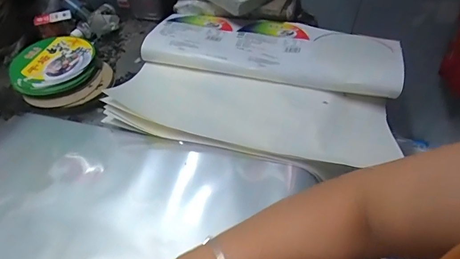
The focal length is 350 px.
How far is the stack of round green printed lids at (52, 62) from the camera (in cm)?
66.3
